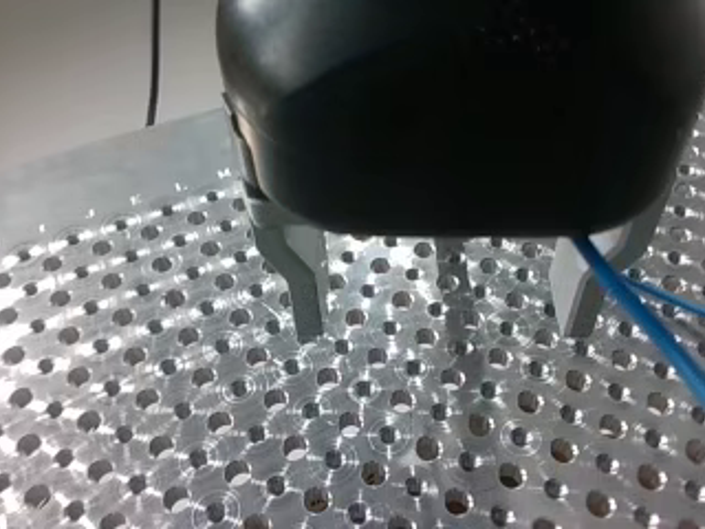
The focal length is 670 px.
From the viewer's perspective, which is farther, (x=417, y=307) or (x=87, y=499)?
(x=417, y=307)

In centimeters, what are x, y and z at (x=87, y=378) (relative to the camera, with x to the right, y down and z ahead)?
(-9.5, 4.1, 24.8)

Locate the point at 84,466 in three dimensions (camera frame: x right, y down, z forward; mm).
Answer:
(-88, 67, 226)

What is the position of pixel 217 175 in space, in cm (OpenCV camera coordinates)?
(-6.2, -4.1, 31.5)

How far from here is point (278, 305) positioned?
0.264 meters

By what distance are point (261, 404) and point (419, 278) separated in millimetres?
80

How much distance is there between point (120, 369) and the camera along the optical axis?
249 mm

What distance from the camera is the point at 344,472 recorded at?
0.715 feet

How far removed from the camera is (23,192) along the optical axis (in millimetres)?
313

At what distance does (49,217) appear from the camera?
30.3 centimetres

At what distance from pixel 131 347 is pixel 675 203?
23.3cm

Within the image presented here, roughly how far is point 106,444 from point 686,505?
0.190 m

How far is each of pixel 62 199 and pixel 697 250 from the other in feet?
0.901

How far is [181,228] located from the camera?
0.963 feet

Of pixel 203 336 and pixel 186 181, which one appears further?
pixel 186 181

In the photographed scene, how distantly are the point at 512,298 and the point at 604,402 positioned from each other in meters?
0.053

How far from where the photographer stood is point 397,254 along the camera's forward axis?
10.92 inches

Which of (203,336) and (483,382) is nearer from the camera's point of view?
(483,382)

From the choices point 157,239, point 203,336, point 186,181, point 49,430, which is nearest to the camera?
point 49,430

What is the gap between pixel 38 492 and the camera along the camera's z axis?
22.1cm

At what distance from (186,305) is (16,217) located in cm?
9.6

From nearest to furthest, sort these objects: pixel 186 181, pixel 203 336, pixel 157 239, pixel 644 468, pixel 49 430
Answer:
1. pixel 644 468
2. pixel 49 430
3. pixel 203 336
4. pixel 157 239
5. pixel 186 181

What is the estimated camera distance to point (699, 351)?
242 mm
